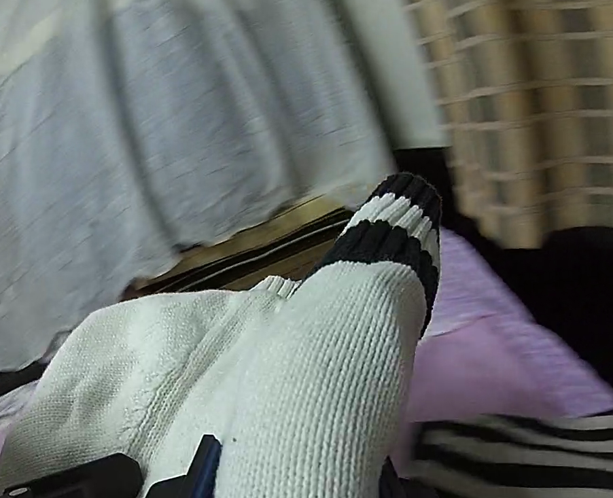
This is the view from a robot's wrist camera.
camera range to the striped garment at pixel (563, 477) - 178 mm
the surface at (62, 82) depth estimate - 674 mm
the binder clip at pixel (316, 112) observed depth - binder clip not visible
